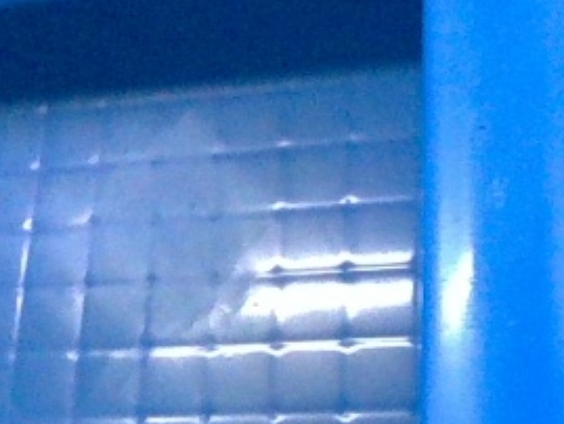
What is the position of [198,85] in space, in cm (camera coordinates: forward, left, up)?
(28.7, 2.5, 4.0)

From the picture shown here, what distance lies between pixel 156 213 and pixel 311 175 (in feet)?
0.167

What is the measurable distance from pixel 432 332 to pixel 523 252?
11 millimetres

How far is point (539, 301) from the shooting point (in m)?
0.070

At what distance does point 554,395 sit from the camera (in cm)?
6.8

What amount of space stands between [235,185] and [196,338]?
0.049 metres

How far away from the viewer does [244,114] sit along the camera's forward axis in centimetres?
27.8

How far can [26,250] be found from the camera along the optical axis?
286mm

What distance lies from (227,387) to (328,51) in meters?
0.109

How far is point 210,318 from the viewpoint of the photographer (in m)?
0.256

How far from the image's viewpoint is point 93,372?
261 mm

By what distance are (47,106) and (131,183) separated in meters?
0.044

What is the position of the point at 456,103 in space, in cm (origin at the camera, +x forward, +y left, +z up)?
(7.8, -1.6, 1.0)

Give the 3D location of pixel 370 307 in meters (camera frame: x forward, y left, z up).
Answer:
(0.240, -0.025, -0.027)

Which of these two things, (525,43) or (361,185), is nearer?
(525,43)

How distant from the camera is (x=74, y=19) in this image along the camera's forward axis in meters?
0.311

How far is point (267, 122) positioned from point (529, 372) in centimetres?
21.1

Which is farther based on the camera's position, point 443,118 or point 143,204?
point 143,204

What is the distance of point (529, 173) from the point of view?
0.243 feet

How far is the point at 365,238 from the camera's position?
0.816 feet

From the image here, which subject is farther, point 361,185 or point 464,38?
point 361,185
